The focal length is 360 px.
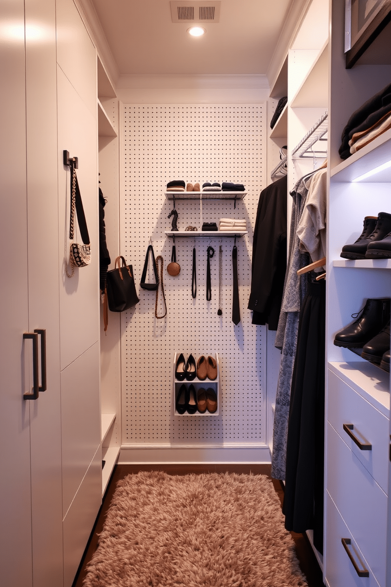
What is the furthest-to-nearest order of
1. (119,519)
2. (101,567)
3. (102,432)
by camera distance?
(102,432)
(119,519)
(101,567)

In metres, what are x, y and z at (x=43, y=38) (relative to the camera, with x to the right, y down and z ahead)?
(-0.55, -0.93, 1.33)

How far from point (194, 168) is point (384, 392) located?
2221 mm

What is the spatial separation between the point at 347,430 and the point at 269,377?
1626 millimetres

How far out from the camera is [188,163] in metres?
2.85

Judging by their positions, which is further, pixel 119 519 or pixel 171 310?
pixel 171 310

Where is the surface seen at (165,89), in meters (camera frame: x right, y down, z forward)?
(-0.23, -1.58, 2.82)

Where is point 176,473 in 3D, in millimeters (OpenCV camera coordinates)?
(-143, 1352, 2731)

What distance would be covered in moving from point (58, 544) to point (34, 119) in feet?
5.25

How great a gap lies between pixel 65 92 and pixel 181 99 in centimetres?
147

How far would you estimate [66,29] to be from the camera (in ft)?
5.30

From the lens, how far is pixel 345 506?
131 centimetres

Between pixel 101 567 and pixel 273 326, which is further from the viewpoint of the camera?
pixel 273 326

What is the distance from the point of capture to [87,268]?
1927mm

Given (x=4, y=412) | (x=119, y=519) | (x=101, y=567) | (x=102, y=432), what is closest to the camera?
(x=4, y=412)

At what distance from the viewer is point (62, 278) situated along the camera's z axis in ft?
5.09

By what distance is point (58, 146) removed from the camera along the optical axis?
4.86ft

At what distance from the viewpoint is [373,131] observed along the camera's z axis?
1.21 meters

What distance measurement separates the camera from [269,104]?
2821 mm

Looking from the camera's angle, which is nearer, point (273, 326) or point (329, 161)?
point (329, 161)

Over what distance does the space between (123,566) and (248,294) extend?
1.90 m

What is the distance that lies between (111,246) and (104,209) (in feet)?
0.94

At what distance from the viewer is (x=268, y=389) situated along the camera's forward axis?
2881 mm
